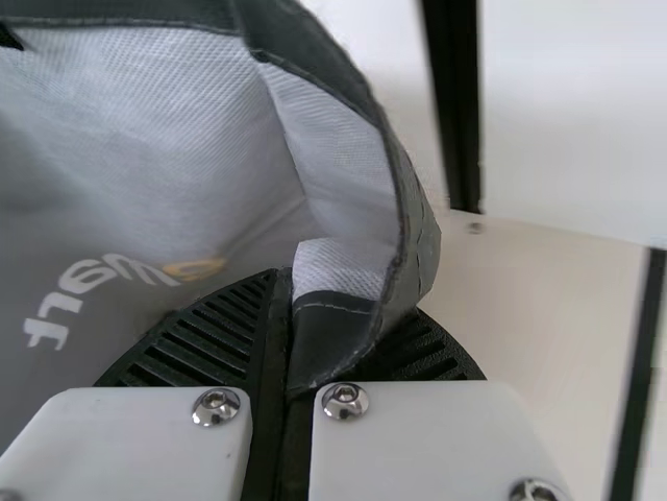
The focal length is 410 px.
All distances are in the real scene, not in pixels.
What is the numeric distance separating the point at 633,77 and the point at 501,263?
211mm

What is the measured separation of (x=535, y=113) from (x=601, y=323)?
20.4 centimetres

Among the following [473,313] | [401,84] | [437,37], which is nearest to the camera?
[437,37]

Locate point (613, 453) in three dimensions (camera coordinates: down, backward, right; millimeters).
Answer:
(163, -326, 225)

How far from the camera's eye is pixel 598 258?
39.9 cm

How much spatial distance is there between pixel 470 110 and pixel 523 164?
0.247ft

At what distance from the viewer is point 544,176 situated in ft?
1.205

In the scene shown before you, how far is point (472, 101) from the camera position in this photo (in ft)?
1.067

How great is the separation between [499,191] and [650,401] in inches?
8.67

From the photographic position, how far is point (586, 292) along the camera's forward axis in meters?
0.388

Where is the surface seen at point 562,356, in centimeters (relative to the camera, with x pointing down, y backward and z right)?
(9.7, -37.0, 20.8)

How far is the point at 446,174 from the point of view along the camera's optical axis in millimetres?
422

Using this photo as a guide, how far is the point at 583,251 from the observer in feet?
1.335

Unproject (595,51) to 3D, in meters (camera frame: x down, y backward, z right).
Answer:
(-0.123, -0.251, 0.162)

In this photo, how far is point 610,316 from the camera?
37.2 cm

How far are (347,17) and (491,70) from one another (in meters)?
0.113

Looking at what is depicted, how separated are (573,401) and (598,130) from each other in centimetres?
22.5

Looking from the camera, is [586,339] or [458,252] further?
[458,252]

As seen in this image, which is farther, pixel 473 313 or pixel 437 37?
pixel 473 313

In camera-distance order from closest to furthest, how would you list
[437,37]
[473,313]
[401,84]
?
[437,37] < [401,84] < [473,313]

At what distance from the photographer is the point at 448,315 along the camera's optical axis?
16.55 inches

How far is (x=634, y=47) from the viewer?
240 millimetres

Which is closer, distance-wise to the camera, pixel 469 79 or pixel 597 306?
pixel 469 79
